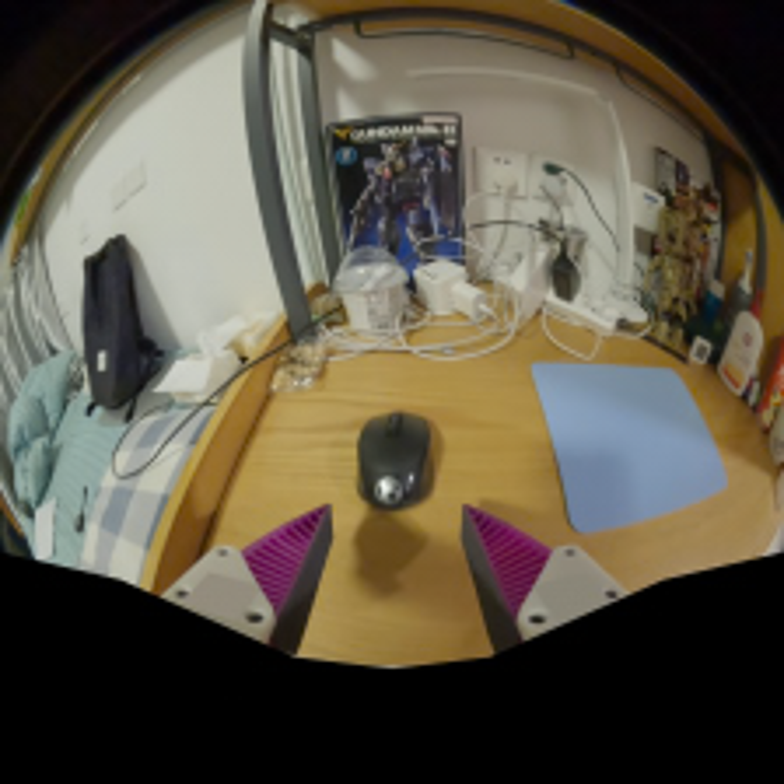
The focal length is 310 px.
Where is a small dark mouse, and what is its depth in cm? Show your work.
Position in the image: (397, 463)
Edges: (358, 460), (428, 460)
Size in pixels = 428 − 358 = 70 px
Actual size ≈ 5.4 cm
Distance = focal length × actual size ÷ size in pixels = 310 × 5.4 ÷ 70 = 23.9 cm
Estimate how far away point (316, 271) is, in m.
0.538
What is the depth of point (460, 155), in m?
0.329
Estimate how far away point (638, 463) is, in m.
0.221
